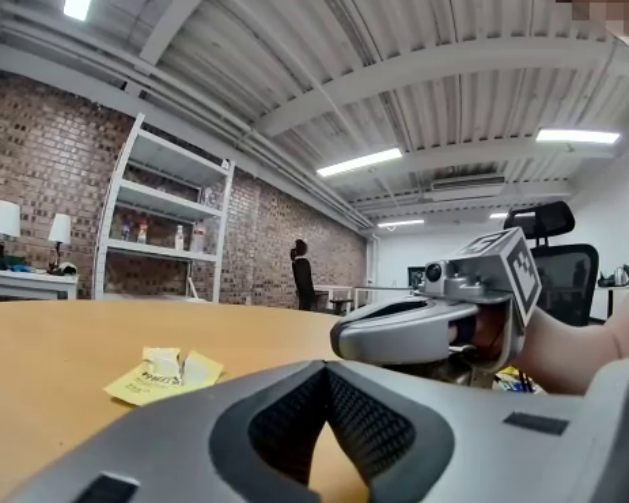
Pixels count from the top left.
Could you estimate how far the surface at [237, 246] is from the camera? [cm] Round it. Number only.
266
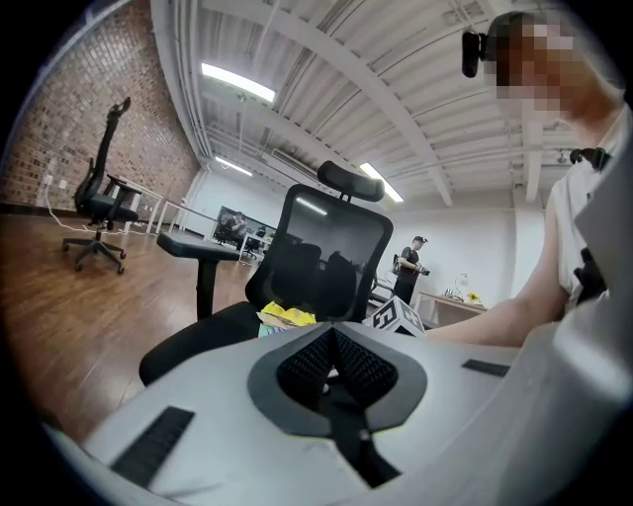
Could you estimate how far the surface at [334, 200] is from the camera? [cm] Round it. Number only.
71
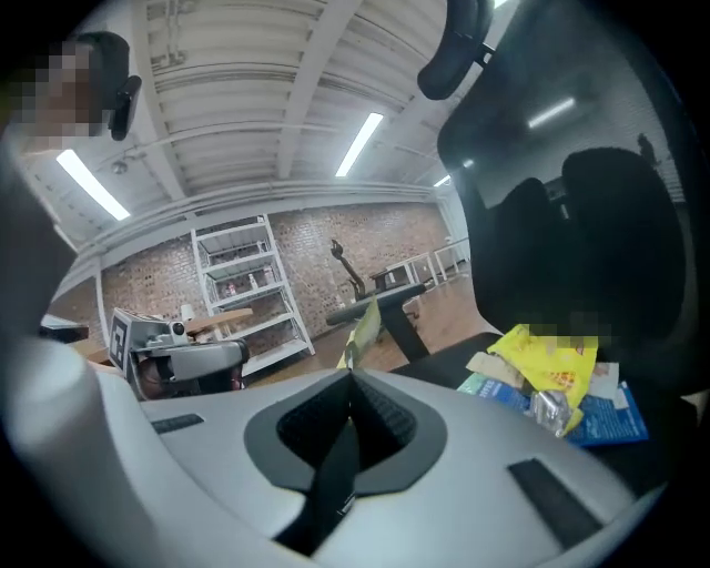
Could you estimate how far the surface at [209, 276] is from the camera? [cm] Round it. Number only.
178
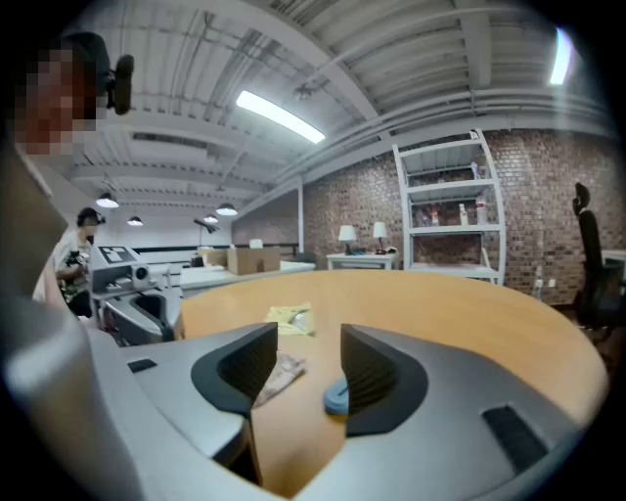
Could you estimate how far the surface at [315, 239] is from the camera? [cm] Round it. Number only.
295
